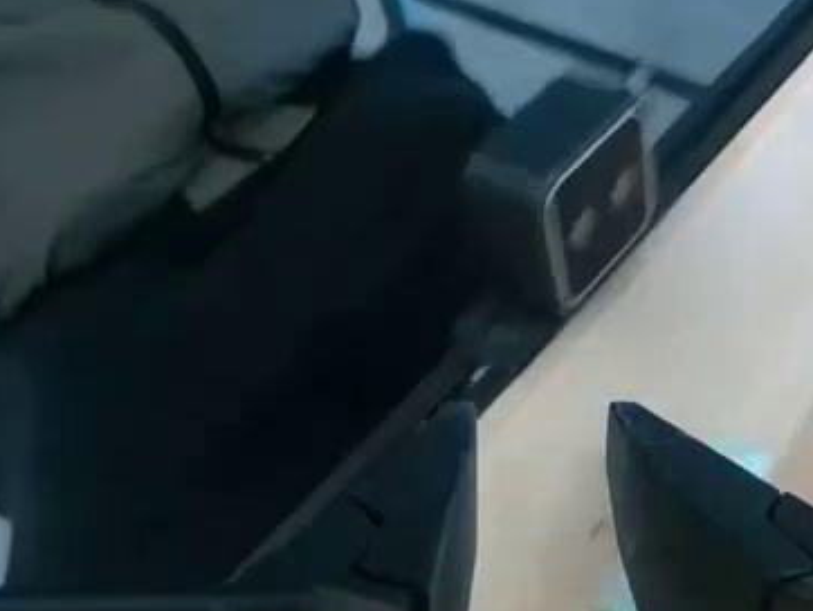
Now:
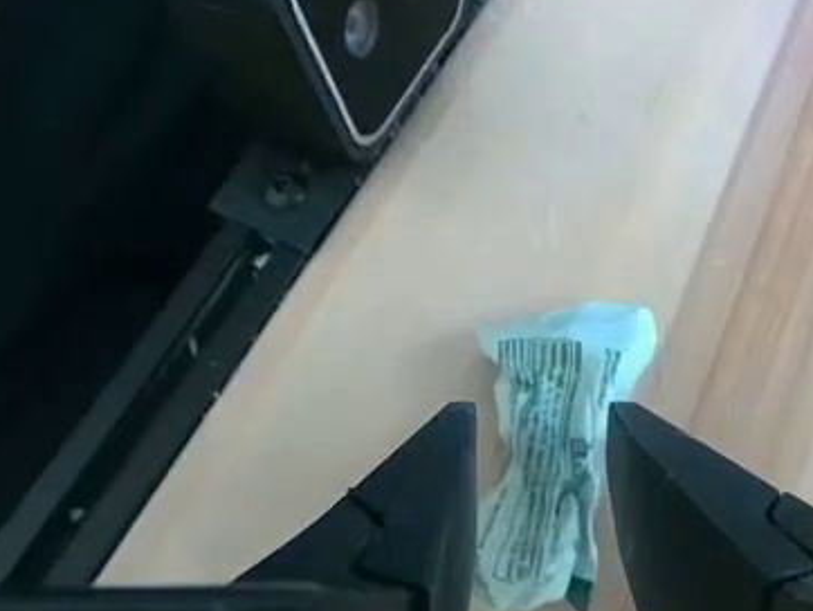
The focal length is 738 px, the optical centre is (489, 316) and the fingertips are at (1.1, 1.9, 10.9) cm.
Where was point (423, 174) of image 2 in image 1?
[603, 334]
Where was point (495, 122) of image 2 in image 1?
[662, 304]
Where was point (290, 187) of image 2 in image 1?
[508, 329]
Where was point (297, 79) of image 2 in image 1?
[537, 259]
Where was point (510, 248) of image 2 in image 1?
[663, 395]
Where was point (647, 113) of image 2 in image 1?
[784, 309]
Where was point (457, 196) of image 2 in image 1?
[626, 353]
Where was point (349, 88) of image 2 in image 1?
[571, 269]
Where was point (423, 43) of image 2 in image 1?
[617, 244]
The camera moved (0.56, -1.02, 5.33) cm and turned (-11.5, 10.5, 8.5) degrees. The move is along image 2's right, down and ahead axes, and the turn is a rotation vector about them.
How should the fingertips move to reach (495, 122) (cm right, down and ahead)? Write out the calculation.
Match in image 1: (662, 304)
Lens distortion: small, but the shift is too small to rely on once the turn is undone
Depth by eye ≈ 15.4 cm
Right of the camera = (x − centre x) × depth / focal length = (495 − 489) × 15.4 / 738 = 0.1 cm
Down from the camera = (y − centre y) × depth / focal length = (122 − 316) × 15.4 / 738 = -4.0 cm
From the fingertips = (right, down, depth) − fingertips = (0.1, -4.0, 15.4) − (1.1, 1.9, 10.9) = (-1.0, -5.9, 4.5) cm
Is that point where the fingertips would close? no
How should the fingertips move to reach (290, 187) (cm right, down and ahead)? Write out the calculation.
Match in image 1: (508, 329)
Lens distortion: small
With the camera's turn undone = (508, 329) rotated by (11.5, -10.5, -8.5) degrees = (361, 186)
Disparity in x = 361 − 290 = 71 px
Pixels from centre = 361 − 489 = -128 px
Depth = (focal length × move right − pixels from centre × move ahead) / disparity = (738 × 0.56 − (-128) × 5.33) / 71 = (413.28 − (-682.24)) / 71 = 1095.52 / 71 = 15.4 cm
Right of the camera = (x − centre x) × depth / focal length = (290 − 489) × 15.4 / 738 = -4.2 cm
Down from the camera = (y − centre y) × depth / focal length = (187 − 316) × 15.4 / 738 = -2.7 cm
From the fingertips = (right, down, depth) − fingertips = (-4.2, -2.7, 15.4) − (1.1, 1.9, 10.9) = (-5.3, -4.6, 4.5) cm
Is that point where the fingertips would close? no
